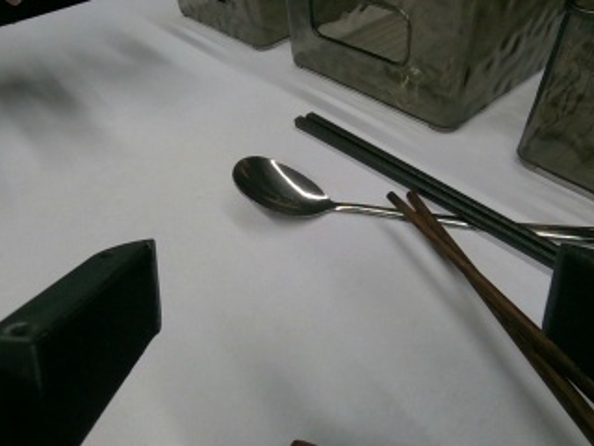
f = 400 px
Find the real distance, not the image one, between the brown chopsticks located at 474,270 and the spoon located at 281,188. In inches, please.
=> Estimated: 3.9 inches.
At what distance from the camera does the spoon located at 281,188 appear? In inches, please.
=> The depth is 8.1 inches.
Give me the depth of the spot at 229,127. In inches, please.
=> Maybe 10.6 inches.
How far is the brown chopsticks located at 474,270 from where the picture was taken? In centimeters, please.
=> Close to 16.8 centimeters.
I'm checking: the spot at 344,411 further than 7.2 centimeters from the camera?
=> Yes
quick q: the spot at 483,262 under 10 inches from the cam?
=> Yes
